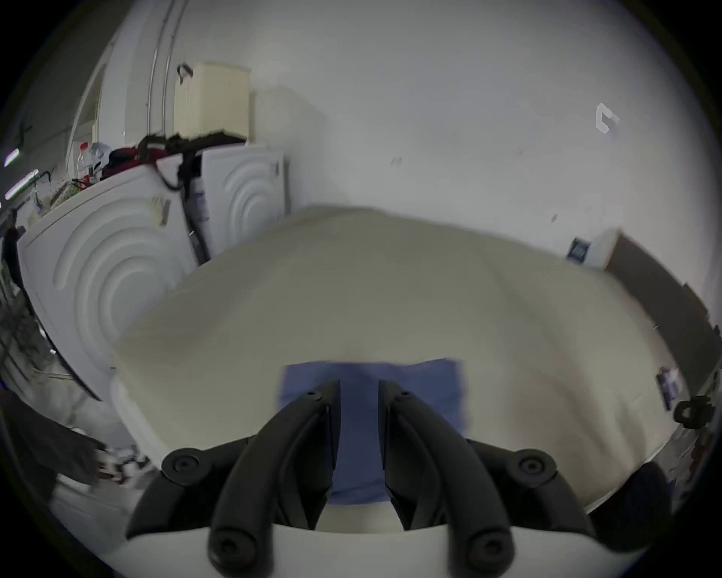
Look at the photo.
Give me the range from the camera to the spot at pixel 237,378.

27.6 centimeters

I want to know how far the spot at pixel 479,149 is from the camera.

81.5 centimeters

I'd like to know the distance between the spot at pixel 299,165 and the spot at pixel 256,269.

85.5 centimeters

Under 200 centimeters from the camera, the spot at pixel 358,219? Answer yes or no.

Yes

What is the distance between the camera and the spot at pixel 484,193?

93.3 centimeters

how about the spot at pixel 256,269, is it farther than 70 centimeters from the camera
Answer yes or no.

No

